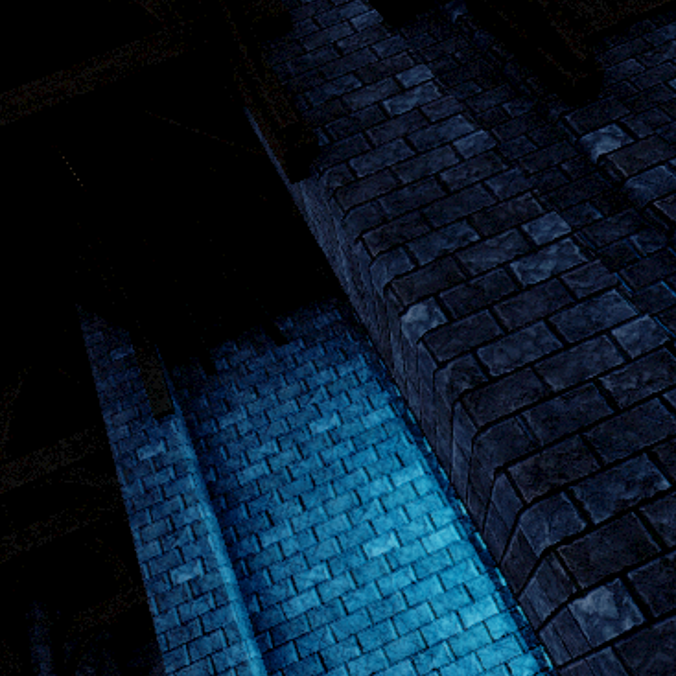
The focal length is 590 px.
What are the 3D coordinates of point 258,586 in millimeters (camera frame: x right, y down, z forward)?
(-799, 2534, 5688)

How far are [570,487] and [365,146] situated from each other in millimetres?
2385

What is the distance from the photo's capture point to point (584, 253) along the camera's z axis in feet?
10.00

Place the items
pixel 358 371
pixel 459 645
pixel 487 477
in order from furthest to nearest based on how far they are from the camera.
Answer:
1. pixel 358 371
2. pixel 459 645
3. pixel 487 477

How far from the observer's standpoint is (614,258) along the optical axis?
362cm

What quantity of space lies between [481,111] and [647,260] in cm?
173

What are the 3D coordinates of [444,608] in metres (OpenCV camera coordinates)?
(1.02, 2.59, 5.30)

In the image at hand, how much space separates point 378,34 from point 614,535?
3.68 metres

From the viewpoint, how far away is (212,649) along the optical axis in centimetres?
513

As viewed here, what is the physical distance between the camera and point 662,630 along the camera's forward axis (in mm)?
2004

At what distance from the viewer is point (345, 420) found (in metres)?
6.64

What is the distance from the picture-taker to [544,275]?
301cm

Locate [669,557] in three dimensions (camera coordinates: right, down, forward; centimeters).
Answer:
(127, 84, 215)

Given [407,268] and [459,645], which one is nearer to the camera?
[407,268]

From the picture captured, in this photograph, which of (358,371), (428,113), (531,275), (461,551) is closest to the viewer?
(531,275)

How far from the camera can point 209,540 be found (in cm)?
575

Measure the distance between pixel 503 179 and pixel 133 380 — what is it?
5.15 meters

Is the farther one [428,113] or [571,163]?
[571,163]

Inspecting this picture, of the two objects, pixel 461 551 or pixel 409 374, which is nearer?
pixel 409 374

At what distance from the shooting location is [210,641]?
5.18 m

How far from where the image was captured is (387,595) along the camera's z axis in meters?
5.45

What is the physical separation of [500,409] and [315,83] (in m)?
2.69

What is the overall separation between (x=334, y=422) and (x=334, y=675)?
2.64 m
